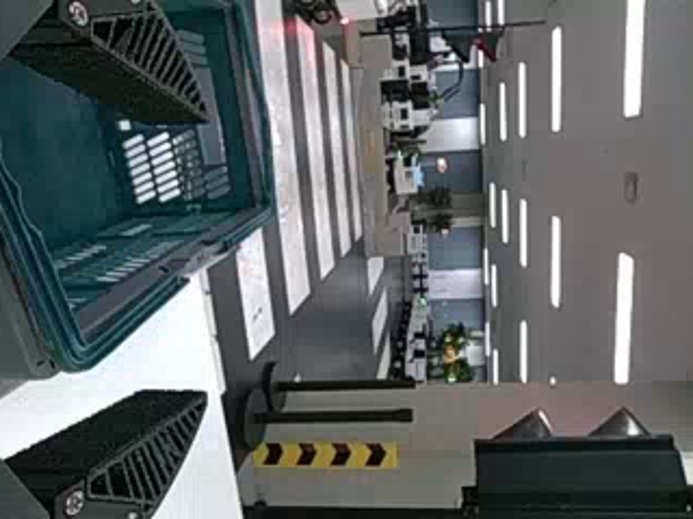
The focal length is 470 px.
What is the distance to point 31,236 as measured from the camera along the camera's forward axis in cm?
20.6

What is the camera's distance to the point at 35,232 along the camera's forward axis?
0.210 meters

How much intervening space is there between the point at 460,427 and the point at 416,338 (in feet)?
25.074

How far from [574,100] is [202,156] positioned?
5682 millimetres

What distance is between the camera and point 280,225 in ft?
10.655

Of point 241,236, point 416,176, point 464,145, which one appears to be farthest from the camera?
point 464,145

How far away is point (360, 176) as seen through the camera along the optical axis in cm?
672.9

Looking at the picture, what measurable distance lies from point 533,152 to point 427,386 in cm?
546.1

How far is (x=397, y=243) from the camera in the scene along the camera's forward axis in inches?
270.28

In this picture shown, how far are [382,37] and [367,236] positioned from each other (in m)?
2.726

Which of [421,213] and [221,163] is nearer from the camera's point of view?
[221,163]

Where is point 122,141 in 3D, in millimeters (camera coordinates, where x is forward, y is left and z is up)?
(479, 220, 117)

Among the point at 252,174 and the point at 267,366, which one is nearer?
the point at 252,174

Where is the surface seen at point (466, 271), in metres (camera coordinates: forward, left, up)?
(11.253, -2.937, -0.290)

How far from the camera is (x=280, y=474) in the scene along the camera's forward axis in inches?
103.40

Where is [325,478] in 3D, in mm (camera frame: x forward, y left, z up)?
(2582, 108, -1204)

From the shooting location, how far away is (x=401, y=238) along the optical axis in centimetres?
692.2

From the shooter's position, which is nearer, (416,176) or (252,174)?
(252,174)

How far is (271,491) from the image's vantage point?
2654 mm

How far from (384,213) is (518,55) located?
370.2cm

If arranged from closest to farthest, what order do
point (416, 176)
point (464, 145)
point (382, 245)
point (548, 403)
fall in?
point (548, 403) < point (382, 245) < point (416, 176) < point (464, 145)

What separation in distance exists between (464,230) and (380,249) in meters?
4.701

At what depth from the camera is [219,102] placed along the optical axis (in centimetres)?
45.1
